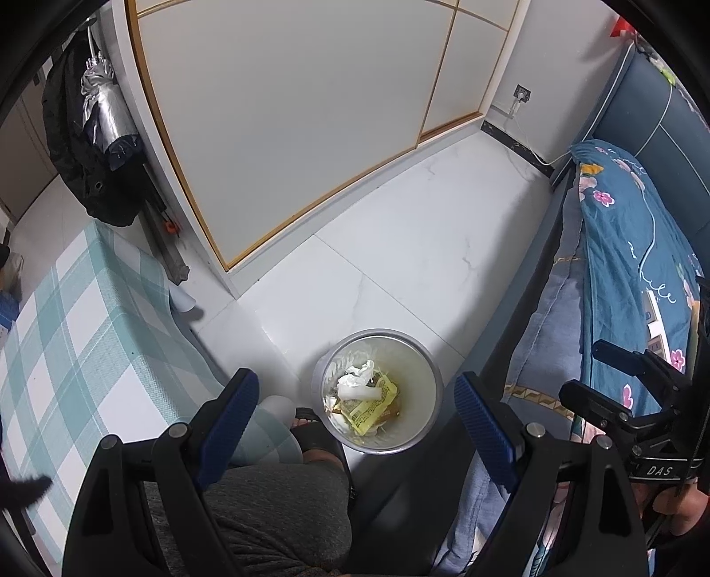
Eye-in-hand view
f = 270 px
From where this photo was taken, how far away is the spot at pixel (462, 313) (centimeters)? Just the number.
76.4
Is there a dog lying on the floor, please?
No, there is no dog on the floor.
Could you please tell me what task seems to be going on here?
Possibly putting rubbish in a bin
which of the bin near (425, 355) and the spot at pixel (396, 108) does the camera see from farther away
spot at pixel (396, 108)
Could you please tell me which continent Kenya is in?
Africa
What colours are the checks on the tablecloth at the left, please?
Teal green and white
